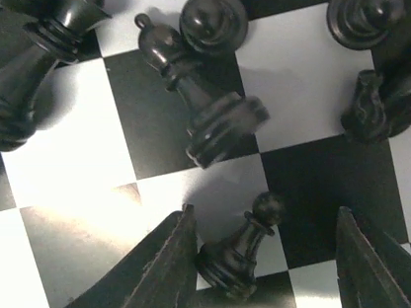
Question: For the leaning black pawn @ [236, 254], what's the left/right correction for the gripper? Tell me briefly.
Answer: Estimate: 0.7 cm left.

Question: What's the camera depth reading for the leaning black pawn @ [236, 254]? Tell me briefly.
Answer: Estimated at 9.1 cm.

